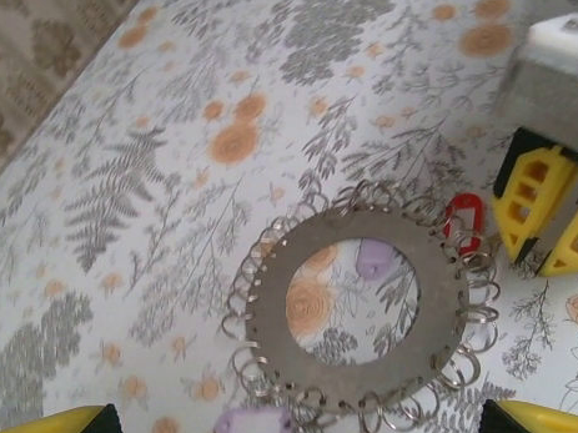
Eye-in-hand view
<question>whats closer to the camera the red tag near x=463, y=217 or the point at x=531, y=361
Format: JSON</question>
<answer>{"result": "point at x=531, y=361"}</answer>
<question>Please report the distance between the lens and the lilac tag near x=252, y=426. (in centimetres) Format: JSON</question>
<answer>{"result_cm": 27.6}</answer>
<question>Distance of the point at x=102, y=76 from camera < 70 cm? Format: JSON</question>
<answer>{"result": true}</answer>
